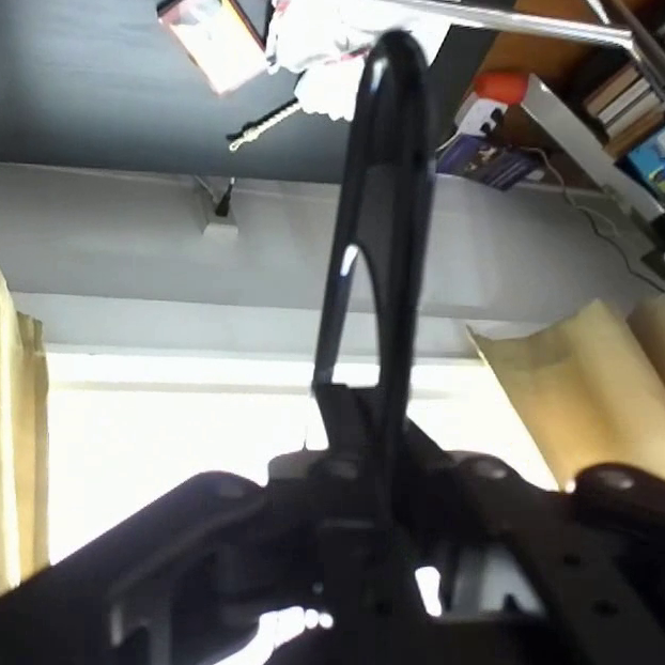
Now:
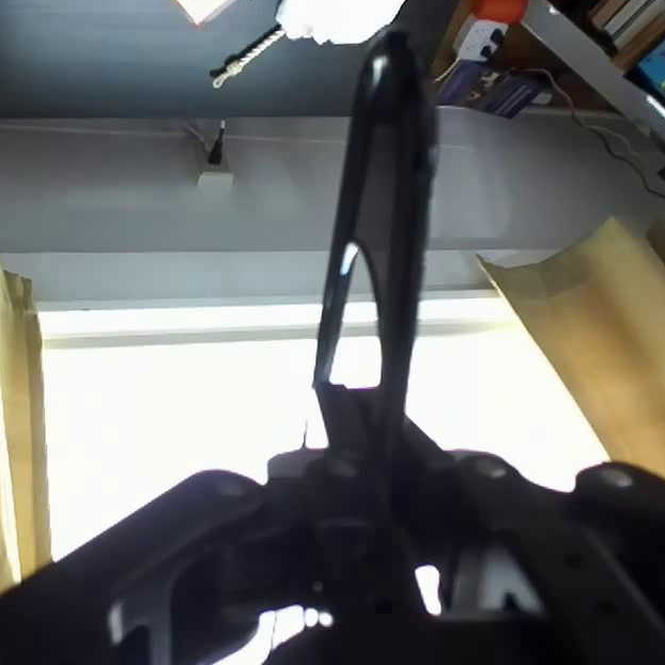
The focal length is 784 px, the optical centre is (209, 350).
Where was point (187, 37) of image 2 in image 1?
[209, 104]
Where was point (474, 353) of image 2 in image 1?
[458, 419]
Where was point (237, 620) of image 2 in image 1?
on the gripper
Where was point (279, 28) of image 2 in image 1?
[296, 102]
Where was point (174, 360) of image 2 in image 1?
[173, 408]
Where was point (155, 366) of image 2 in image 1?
[154, 412]
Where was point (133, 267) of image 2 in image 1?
[138, 314]
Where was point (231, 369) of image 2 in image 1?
[226, 420]
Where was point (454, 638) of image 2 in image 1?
on the gripper
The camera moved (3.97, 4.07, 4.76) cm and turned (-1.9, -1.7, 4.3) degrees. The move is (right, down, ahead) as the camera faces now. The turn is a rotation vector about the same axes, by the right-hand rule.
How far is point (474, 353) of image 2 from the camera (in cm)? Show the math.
Same point in image 1: (458, 419)
Lens distortion: small
Without the rotation = (458, 419) rotated by (1.9, 1.7, -4.3) degrees = (487, 374)
Disparity in y = 374 - 353 = 21 px
Pixels from centre = 374 - 350 = 24 px
Depth = (focal length * move down - pixels from centre * move ahead) / disparity = (784 * 4.07 - 24 * 4.76) / 21 = (3190.88 - 114.24) / 21 = 3076.64 / 21 = 146.5 cm
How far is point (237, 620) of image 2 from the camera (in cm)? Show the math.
Same point in image 1: it moves with the camera, so can't triangulate
Depth ≈ 12.2 cm
